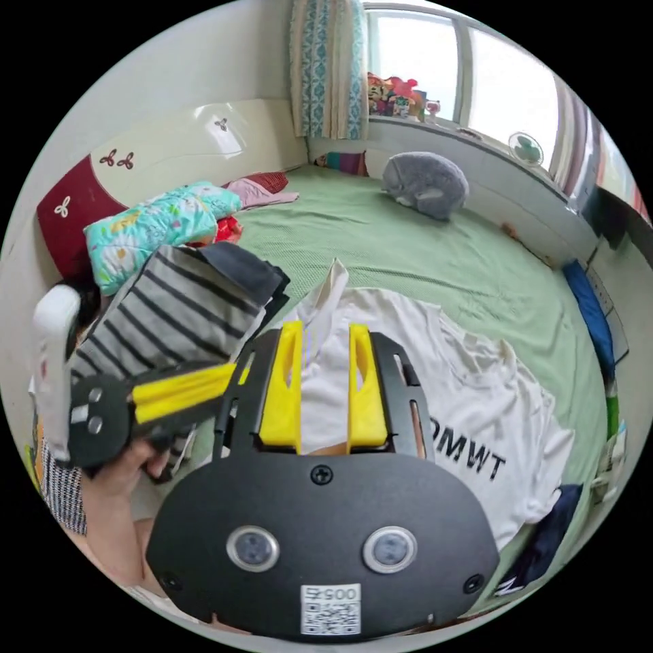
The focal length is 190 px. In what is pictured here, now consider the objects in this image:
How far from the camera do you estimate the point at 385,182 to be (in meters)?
0.690

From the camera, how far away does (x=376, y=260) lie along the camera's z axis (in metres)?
0.432

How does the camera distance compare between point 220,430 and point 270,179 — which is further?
point 270,179

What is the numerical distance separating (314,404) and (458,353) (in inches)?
10.05

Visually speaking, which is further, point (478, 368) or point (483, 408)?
point (478, 368)

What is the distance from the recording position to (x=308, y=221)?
1.838 feet

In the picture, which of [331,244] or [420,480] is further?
[331,244]

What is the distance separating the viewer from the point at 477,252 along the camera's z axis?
1.698 ft

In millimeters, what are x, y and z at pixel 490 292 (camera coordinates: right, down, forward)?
(440, -105, 401)

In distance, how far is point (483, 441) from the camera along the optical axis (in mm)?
201

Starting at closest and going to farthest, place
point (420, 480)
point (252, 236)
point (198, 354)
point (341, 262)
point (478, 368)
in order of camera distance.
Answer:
point (420, 480), point (198, 354), point (478, 368), point (341, 262), point (252, 236)

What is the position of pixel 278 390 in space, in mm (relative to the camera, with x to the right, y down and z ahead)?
(-21, 24, 75)

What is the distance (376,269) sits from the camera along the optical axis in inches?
16.20

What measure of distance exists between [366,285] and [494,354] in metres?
0.294

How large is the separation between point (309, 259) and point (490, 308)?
0.464 metres

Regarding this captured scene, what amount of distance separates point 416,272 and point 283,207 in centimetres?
56.0

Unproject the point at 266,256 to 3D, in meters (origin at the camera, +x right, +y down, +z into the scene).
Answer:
(-0.160, -0.192, 0.453)

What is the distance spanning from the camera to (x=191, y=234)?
0.390 metres

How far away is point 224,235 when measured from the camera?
52.0 centimetres

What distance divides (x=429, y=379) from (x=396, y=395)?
238 mm

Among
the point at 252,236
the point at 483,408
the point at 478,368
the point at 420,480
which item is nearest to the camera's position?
the point at 420,480

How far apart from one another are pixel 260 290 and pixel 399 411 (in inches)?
7.99

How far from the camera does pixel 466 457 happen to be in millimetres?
195
